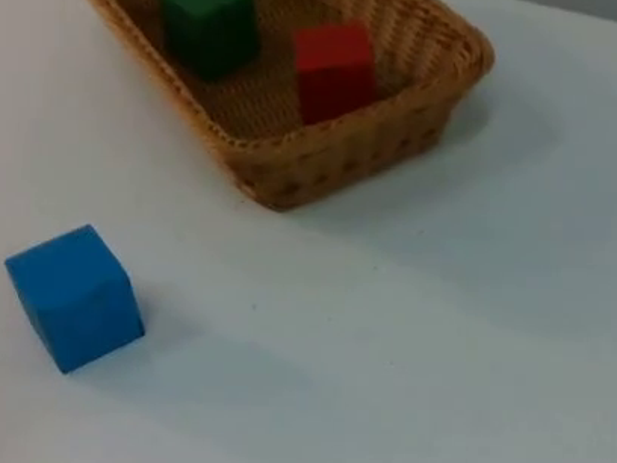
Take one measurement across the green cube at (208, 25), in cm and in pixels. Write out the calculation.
True size: about 6.5 cm
Endpoints: (165, 31), (255, 19)
Size in pixels = sqrt((255 - 165)^2 + (31 - 19)^2) = 91 px
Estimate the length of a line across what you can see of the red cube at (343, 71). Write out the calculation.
True size: about 4.9 cm
Endpoints: (296, 76), (374, 68)
Size in pixels = sqrt((374 - 296)^2 + (76 - 68)^2) = 78 px
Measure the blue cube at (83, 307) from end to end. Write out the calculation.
True size: about 6.6 cm
Endpoints: (51, 241), (105, 352)
Size in pixels = sqrt((105 - 51)^2 + (352 - 241)^2) = 123 px
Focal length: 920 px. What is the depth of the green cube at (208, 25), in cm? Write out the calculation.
Distance = focal length * true size / size in pixels = 920 * 6.5 / 91 = 65.7 cm
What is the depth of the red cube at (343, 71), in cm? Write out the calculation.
Distance = focal length * true size / size in pixels = 920 * 4.9 / 78 = 57.8 cm
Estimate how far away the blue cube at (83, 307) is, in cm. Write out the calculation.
Distance = focal length * true size / size in pixels = 920 * 6.6 / 123 = 49.4 cm
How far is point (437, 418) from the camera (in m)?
0.475
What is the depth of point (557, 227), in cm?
56.9
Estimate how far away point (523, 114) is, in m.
0.645
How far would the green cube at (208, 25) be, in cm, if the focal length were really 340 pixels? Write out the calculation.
Distance = focal length * true size / size in pixels = 340 * 6.5 / 91 = 24.3 cm
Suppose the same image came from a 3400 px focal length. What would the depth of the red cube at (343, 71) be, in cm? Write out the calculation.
Distance = focal length * true size / size in pixels = 3400 * 4.9 / 78 = 213.6 cm
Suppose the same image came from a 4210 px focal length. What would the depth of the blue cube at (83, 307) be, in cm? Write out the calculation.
Distance = focal length * true size / size in pixels = 4210 * 6.6 / 123 = 225.9 cm
